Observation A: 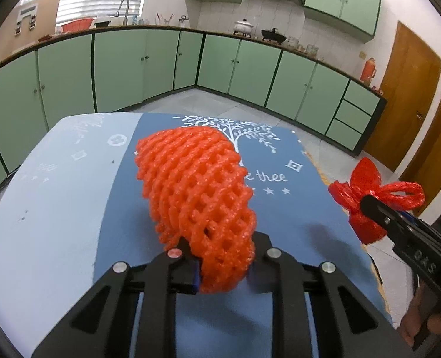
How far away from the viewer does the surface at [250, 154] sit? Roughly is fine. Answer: 0.3 m
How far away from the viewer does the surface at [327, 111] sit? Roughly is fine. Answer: 1.5 m
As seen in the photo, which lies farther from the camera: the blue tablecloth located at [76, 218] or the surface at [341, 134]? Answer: the surface at [341, 134]
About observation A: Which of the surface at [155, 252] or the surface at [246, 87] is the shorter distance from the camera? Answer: the surface at [155, 252]
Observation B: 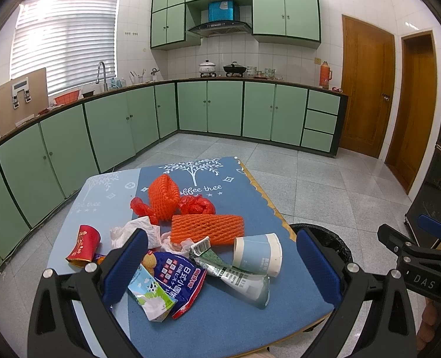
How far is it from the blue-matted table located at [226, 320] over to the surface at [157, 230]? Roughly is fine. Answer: 0.2 m
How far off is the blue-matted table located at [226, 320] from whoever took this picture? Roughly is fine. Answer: 0.2 m
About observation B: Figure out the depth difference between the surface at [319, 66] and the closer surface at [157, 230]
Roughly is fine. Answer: 1.5 m
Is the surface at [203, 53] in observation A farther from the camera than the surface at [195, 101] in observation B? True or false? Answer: false
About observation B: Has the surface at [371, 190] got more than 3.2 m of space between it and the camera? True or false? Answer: false
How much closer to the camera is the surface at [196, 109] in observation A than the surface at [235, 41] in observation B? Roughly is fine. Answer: 0.4 m
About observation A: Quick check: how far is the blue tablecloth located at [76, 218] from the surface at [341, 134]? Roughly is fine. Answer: 2.1 m
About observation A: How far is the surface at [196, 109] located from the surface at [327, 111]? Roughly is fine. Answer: 1.3 m
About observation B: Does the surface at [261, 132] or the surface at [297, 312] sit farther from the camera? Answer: the surface at [261, 132]
